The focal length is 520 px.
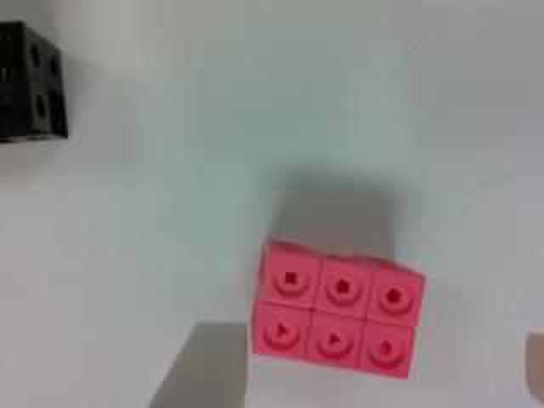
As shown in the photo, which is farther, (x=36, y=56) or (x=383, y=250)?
(x=383, y=250)

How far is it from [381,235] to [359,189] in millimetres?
23

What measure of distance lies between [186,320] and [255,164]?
0.07 metres

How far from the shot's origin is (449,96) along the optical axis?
232 millimetres

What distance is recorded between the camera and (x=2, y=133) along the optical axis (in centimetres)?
19.1

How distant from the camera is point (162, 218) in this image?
0.743ft

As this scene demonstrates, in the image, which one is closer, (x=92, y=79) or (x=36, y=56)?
(x=36, y=56)

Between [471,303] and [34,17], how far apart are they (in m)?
0.23

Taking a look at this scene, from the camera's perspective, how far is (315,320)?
0.629 ft

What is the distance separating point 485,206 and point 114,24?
180 mm

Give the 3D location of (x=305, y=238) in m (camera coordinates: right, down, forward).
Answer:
(0.014, 0.016, 0.231)

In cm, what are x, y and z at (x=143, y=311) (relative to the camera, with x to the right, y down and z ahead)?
(-5.6, 4.8, 22.8)

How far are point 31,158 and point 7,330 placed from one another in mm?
74

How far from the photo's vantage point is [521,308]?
238 mm

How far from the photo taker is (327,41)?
22.8 cm

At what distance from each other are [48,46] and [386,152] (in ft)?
0.48

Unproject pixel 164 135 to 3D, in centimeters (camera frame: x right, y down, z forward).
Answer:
(-4.7, -2.9, 22.5)

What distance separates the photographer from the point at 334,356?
194mm

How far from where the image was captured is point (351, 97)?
22.9 centimetres

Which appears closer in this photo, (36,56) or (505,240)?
(36,56)

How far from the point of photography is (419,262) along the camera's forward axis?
0.23 meters
